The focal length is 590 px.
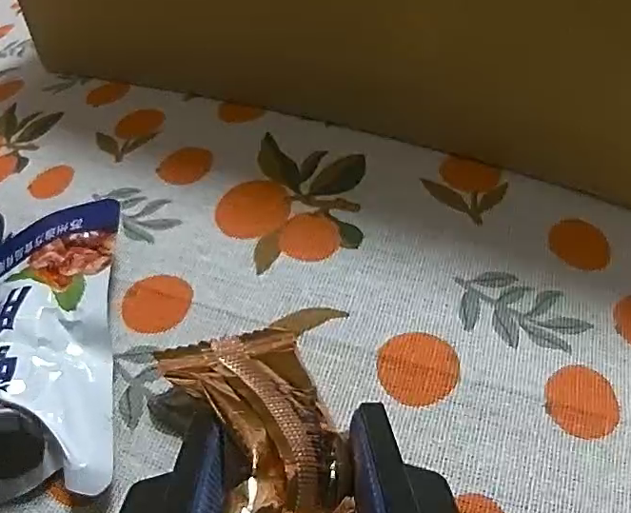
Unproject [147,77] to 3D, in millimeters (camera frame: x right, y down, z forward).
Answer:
(-70, -76, 233)

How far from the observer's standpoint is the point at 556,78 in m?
0.150

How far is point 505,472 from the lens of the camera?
116 millimetres

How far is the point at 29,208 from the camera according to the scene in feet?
0.617

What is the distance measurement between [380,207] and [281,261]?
0.035 metres

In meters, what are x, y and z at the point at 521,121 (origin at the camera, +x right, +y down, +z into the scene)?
(0.062, -0.041, 0.167)

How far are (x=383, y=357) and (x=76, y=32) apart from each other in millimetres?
197

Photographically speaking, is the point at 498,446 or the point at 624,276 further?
the point at 624,276

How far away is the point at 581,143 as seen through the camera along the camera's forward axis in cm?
16.1

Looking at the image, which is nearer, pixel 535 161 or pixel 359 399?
pixel 359 399

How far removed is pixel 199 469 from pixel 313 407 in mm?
31

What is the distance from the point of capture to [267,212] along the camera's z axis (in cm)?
17.7

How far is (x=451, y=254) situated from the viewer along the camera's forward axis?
160 millimetres

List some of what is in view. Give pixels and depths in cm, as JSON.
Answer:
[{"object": "copper foil snack", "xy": [264, 382], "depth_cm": 11.9}, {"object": "pouch", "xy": [35, 334], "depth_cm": 12.8}]

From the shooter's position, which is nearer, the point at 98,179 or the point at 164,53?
the point at 98,179

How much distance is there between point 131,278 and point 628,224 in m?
0.151

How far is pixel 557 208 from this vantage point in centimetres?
17.1

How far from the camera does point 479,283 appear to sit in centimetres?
15.3
